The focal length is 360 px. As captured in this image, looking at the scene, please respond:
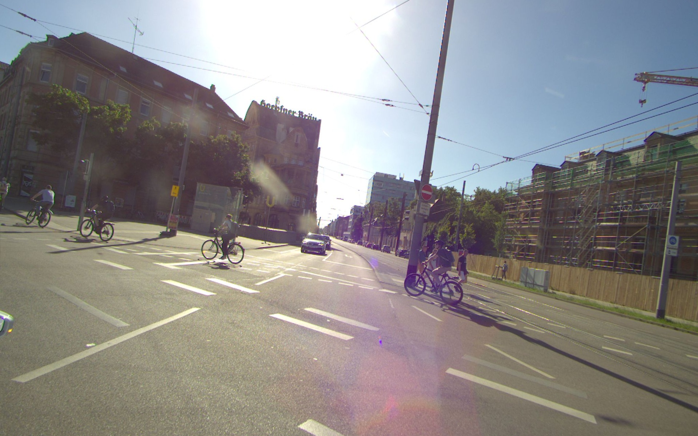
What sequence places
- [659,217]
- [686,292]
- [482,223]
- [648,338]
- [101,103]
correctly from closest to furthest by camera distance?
[648,338] → [686,292] → [659,217] → [101,103] → [482,223]

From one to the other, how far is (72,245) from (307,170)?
5198 cm

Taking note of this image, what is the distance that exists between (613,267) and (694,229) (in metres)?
5.63

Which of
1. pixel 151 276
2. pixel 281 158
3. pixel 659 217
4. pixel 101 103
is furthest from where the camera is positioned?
pixel 281 158

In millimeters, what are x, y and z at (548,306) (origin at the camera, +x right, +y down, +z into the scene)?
(8833, 3373, 16014)

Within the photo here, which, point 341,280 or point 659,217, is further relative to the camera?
point 659,217

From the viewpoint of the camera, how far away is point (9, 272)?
6.67 m

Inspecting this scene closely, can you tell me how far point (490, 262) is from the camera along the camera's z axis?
41201 mm

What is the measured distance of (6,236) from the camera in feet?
38.6

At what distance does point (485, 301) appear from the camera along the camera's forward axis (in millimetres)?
14279

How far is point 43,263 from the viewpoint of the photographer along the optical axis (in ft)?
26.3

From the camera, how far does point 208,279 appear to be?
888cm

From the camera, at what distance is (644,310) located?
71.3 ft

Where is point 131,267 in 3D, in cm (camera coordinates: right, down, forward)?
(-554, 96, 907)

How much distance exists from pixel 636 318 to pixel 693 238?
45.7 feet

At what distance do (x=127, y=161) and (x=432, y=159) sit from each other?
110 feet

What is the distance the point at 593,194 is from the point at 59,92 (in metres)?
49.9

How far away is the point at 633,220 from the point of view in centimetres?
2917

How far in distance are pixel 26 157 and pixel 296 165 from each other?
1365 inches

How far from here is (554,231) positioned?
133ft

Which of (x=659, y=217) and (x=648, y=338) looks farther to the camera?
(x=659, y=217)

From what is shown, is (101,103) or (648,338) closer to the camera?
(648,338)

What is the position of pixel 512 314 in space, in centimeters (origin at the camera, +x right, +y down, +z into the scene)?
(530, 272, 1172)
